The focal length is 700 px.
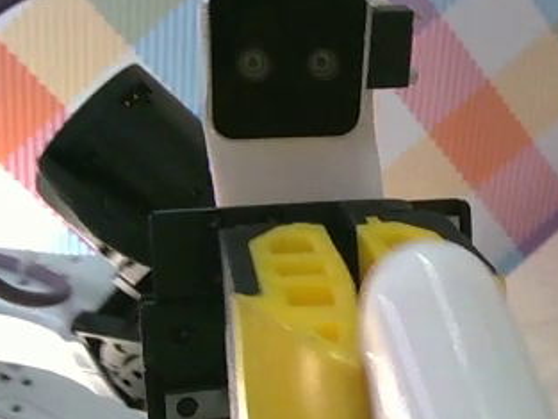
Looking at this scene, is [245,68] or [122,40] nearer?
[245,68]

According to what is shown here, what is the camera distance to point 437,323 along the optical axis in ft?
0.33

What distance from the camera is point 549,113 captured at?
2.475 feet

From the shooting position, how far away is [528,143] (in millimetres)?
761

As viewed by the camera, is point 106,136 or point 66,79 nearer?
point 106,136

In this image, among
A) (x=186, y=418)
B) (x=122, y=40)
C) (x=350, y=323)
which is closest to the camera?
(x=350, y=323)

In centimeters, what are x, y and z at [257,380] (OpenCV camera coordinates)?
(-0.4, 3.3, 13.4)

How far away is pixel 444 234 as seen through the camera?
0.17 metres

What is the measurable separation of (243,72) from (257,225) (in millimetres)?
39

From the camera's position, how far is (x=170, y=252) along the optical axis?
19.6 centimetres

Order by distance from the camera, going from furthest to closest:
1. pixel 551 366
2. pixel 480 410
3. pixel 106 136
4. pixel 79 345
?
pixel 551 366, pixel 79 345, pixel 106 136, pixel 480 410

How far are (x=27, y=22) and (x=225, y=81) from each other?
585mm

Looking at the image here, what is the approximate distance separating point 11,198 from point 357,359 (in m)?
0.68

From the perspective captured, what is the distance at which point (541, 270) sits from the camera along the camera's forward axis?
689 millimetres

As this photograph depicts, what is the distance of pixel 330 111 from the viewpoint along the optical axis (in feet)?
0.63

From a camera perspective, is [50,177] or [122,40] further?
[122,40]

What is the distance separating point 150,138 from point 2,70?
1.681ft

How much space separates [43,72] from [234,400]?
2.074ft

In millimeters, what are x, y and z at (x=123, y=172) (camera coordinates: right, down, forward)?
(-54, -13, 258)

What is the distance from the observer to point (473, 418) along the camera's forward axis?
0.297 feet

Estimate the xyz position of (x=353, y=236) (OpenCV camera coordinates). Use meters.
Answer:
(0.020, 0.007, 0.179)

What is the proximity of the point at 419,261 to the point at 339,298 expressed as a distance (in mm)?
35

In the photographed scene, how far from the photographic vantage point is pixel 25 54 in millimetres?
711
